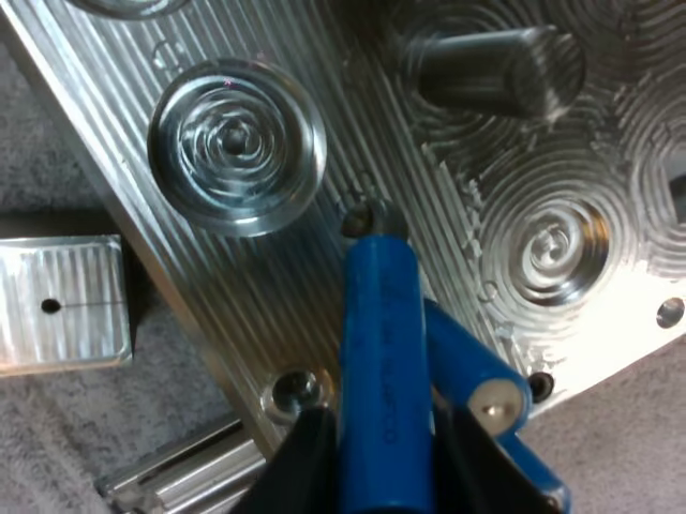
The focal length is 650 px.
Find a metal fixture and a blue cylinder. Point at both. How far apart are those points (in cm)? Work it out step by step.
Metal fixture: at (237, 139), depth ≈ 15.8 cm
Blue cylinder: at (384, 450), depth ≈ 9.5 cm
Offset across the image ≈ 6.6 cm
Depth offset = 15.8 - 9.5 = 6.3 cm
Straight-line distance = sqrt(offset across the image^2 + depth offset^2) = sqrt(6.6^2 + 6.3^2) = 9.1 cm
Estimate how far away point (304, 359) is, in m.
0.173
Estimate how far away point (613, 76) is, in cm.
17.2
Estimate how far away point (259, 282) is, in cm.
16.3
